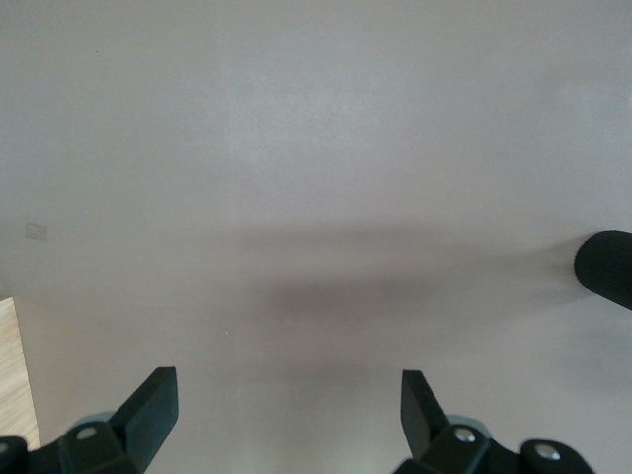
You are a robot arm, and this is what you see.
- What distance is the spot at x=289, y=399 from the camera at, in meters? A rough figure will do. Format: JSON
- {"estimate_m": 0.59}
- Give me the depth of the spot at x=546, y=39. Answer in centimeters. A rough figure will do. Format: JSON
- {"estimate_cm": 49}
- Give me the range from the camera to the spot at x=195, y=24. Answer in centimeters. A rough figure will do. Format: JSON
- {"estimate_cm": 48}
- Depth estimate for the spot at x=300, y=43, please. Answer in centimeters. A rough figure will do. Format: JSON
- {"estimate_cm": 49}
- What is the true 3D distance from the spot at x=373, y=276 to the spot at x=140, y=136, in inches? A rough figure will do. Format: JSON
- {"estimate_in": 15}
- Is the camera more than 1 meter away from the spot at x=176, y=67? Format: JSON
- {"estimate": false}
